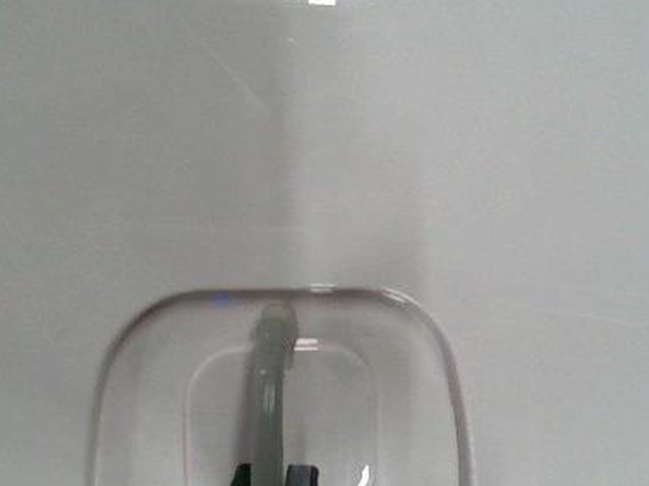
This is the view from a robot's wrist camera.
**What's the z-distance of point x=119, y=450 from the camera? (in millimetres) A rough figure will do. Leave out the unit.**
159

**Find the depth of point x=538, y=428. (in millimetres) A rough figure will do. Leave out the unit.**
162

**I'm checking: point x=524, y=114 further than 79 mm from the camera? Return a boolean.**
true

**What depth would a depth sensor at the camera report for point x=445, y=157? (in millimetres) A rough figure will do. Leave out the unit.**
163

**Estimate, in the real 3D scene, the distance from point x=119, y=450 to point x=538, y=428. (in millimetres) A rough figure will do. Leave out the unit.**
103

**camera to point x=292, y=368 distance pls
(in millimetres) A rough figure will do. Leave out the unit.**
160

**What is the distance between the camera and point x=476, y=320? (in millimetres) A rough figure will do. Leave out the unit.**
162

